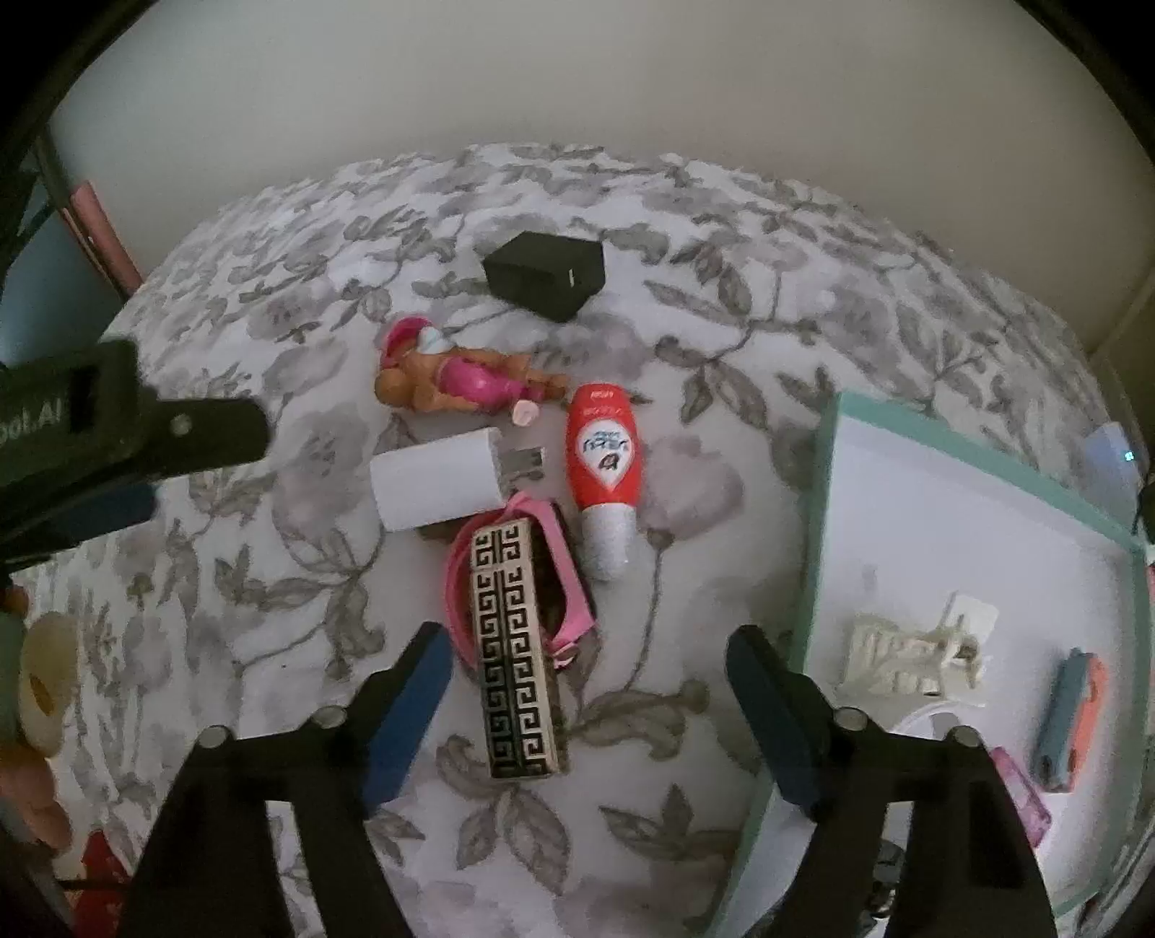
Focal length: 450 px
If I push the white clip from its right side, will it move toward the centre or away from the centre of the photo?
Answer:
toward the centre
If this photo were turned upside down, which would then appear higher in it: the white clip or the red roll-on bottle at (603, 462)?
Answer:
the white clip
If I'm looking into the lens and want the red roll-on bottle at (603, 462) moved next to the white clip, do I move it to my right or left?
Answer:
left
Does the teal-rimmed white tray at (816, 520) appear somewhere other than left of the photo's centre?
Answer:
yes
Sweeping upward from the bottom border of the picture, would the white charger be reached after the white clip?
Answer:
yes
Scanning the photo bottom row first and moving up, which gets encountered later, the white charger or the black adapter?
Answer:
the black adapter
